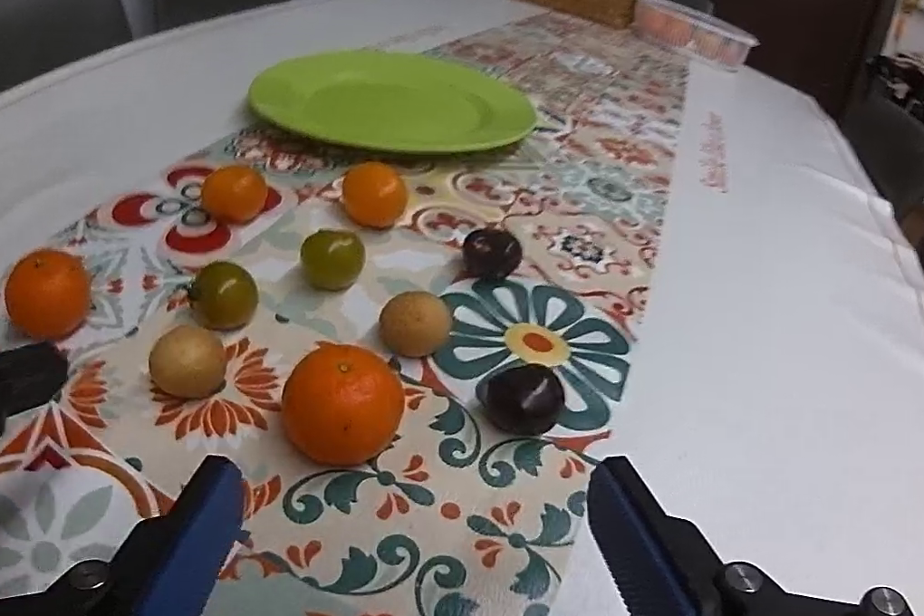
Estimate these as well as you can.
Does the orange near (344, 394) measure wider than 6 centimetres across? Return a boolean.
False

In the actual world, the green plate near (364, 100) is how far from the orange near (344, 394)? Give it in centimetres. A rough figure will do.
32 centimetres

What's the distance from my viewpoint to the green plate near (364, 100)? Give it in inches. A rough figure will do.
17 inches

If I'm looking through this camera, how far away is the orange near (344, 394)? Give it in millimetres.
168 millimetres

